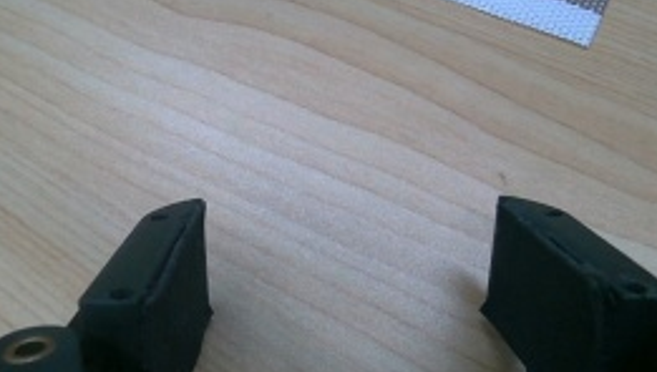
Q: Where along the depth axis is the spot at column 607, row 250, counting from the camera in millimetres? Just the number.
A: 75
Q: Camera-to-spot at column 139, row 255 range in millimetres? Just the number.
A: 73
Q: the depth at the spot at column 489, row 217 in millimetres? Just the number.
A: 119
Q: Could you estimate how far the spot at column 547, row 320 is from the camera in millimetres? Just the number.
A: 76
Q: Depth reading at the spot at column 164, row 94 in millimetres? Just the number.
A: 134
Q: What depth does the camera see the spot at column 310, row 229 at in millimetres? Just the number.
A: 116
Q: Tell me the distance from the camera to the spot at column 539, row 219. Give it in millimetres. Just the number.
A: 83
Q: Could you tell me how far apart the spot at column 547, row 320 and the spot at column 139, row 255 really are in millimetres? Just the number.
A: 57
